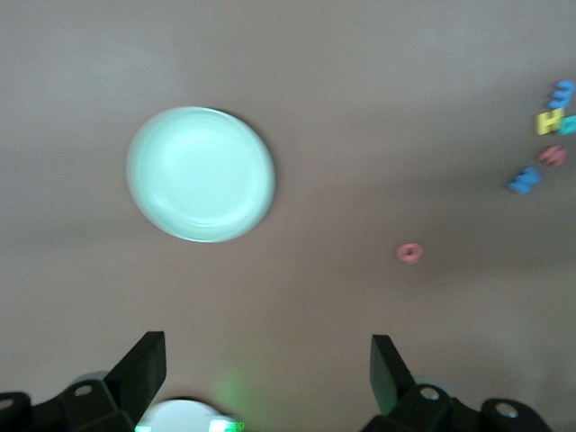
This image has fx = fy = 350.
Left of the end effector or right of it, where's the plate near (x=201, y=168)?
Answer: left
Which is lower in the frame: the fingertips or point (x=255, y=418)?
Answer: point (x=255, y=418)
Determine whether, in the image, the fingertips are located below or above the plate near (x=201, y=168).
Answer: below
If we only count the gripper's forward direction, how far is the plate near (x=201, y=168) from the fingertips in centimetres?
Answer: 36.8cm
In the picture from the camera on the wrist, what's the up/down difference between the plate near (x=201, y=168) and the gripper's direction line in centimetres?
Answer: up by 10.7cm
